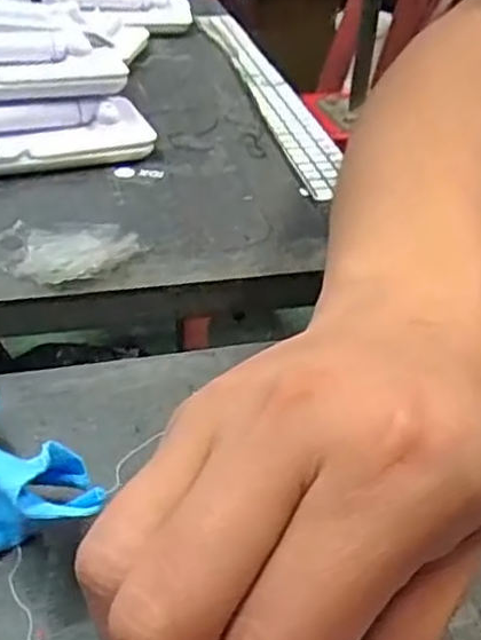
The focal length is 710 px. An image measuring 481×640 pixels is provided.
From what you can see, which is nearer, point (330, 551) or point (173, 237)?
point (330, 551)

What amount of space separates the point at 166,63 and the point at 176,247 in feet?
0.844

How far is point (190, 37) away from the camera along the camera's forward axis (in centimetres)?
57.3

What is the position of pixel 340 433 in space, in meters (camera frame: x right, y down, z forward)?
(0.018, 0.021, 0.127)

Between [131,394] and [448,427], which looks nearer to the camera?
[448,427]

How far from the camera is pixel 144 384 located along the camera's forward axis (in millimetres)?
249

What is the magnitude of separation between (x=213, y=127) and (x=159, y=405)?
24.0 cm

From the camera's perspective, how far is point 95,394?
243 millimetres

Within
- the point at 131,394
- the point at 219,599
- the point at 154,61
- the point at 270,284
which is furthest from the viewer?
the point at 154,61

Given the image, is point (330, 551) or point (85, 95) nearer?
point (330, 551)

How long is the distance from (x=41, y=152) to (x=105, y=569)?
0.291 metres

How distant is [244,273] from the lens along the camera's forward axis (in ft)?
1.011

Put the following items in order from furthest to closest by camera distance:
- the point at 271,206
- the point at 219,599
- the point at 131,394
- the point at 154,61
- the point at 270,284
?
the point at 154,61 > the point at 271,206 > the point at 270,284 > the point at 131,394 > the point at 219,599

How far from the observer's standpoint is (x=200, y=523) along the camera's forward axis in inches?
4.63

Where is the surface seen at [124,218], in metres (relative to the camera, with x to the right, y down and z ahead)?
(-0.055, -0.046, 0.342)

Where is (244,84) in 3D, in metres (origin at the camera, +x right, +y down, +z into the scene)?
(0.001, -0.148, 0.494)

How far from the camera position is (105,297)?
29.5 cm

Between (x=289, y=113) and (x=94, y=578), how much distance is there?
1.225 ft

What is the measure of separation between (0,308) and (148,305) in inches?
2.36

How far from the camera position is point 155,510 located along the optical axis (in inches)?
5.10

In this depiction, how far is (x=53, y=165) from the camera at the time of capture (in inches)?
14.82

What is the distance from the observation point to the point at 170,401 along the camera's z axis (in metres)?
0.242

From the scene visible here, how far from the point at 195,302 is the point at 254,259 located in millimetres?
33
